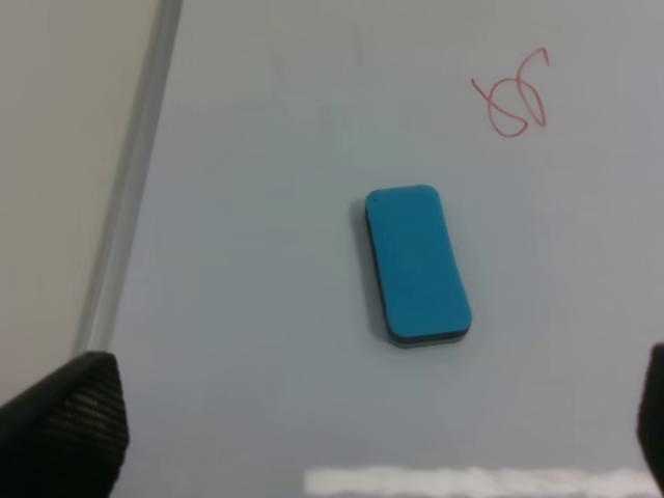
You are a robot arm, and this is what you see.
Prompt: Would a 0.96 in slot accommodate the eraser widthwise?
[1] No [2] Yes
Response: 1

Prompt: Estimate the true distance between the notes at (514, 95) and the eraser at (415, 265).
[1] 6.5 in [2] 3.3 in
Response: 1

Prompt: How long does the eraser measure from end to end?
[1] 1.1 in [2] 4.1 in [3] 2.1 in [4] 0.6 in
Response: 2

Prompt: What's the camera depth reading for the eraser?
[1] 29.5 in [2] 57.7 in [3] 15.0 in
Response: 3

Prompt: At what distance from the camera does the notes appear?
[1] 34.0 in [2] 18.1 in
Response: 2

